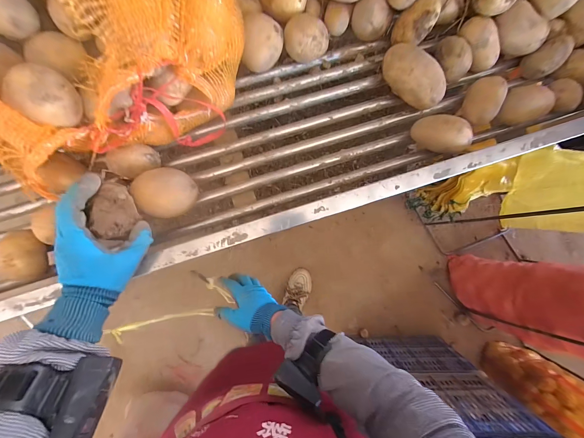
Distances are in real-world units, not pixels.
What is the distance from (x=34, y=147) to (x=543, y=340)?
1.451 metres

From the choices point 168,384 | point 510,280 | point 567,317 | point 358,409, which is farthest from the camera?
point 168,384

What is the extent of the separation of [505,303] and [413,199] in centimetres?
55.9

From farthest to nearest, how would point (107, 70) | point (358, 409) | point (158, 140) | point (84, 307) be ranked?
point (158, 140) → point (358, 409) → point (84, 307) → point (107, 70)

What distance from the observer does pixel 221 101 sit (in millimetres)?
368

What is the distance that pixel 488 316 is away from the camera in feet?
3.776

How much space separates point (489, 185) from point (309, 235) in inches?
30.79

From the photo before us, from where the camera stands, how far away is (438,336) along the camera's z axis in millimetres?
1331

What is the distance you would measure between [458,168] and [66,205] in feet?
1.641

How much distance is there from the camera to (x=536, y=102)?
407 mm

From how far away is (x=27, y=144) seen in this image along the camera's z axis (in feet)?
0.920

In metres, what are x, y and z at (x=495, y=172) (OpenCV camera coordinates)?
(0.773, -0.179, 0.982)

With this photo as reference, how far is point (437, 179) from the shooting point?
1.224ft

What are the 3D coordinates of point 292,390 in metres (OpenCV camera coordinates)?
(0.001, 0.237, 0.356)

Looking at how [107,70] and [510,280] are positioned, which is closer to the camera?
[107,70]

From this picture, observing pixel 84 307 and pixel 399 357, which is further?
pixel 399 357

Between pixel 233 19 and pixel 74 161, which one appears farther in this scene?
pixel 74 161

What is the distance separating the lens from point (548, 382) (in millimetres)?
1020

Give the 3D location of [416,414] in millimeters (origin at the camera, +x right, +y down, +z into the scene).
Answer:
(133, 210, 276)

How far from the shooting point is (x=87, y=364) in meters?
0.244

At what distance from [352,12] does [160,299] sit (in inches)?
50.88

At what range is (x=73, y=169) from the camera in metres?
0.388

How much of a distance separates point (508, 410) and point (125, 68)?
1.216 metres
